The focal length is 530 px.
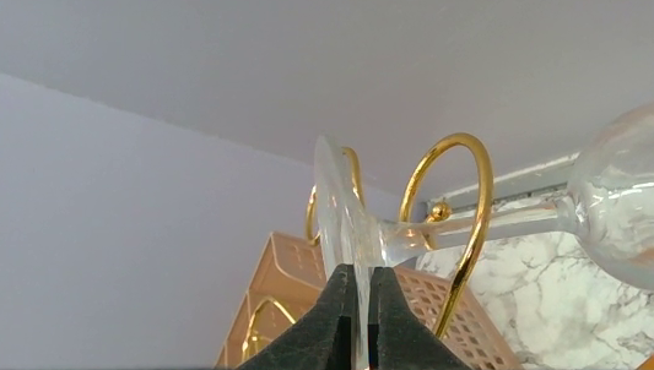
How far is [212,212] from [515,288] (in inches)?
17.18

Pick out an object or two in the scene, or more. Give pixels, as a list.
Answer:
- wine glass rack (475, 208)

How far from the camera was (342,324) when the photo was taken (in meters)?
0.099

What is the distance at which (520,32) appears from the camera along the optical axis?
397 mm

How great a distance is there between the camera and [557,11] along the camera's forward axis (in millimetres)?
364

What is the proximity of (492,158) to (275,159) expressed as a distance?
34.0 cm

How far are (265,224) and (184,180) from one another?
0.430ft

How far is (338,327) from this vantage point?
0.317 feet

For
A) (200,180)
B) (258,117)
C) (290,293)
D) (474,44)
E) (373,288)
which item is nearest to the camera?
(373,288)

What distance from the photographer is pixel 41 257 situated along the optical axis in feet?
2.319

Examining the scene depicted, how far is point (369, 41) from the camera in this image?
459 millimetres

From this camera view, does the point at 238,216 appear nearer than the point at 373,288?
No

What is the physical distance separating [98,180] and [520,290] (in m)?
0.565

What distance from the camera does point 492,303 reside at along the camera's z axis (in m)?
0.635

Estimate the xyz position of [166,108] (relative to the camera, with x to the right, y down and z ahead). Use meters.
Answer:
(-0.208, -0.100, 0.733)

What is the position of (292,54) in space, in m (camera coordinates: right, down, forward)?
(-0.031, -0.122, 0.514)

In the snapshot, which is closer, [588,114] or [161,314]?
[588,114]

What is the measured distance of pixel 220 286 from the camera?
2.540 ft
